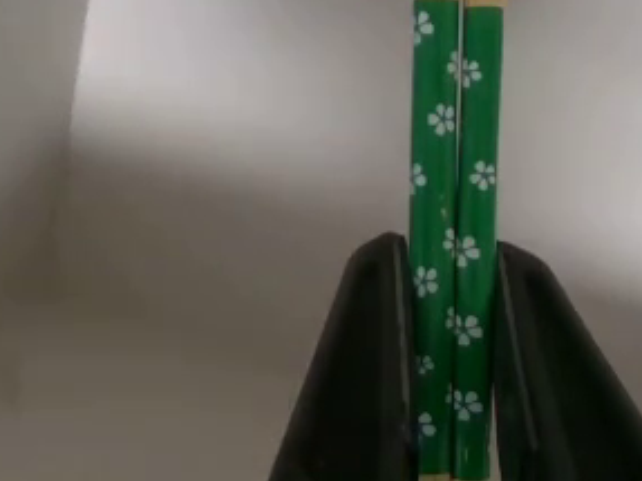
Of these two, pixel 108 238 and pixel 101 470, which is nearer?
pixel 101 470

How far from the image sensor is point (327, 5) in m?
0.261

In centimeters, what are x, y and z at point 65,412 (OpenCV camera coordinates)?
(-7.6, 5.2, 22.5)

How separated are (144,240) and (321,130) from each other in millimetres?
80

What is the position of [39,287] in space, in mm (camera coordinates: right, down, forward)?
(-105, 18, 285)

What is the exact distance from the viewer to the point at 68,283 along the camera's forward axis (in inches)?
11.57

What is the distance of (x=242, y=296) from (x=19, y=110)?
0.100 meters

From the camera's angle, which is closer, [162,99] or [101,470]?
[101,470]

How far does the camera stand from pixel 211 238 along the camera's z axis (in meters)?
0.284

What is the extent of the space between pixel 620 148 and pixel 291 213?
0.124 metres

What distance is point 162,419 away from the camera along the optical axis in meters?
0.232

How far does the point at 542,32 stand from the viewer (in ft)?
0.837

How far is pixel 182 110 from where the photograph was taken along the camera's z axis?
0.275 m

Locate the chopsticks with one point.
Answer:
(466, 77)

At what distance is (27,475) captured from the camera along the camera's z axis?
19.2 cm

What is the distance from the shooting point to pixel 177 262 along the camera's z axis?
0.945ft

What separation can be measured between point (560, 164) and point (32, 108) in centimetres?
18.2
